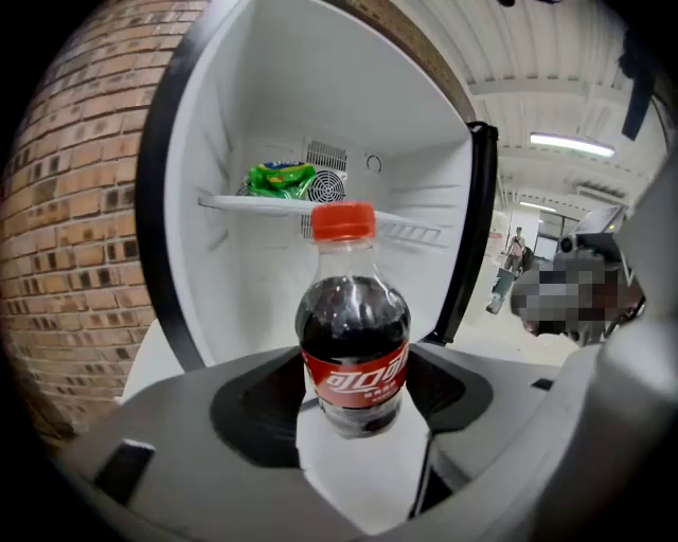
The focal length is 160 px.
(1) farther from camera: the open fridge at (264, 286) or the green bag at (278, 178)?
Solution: Probably the open fridge.
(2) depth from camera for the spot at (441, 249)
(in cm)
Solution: The depth is 29.6 centimetres.
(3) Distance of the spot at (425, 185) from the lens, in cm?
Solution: Approximately 30.3 centimetres.
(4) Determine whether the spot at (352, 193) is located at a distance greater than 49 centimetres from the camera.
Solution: No.
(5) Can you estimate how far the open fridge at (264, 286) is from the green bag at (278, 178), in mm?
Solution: approx 204 millimetres
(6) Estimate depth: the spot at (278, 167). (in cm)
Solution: 16.1 centimetres, roughly.
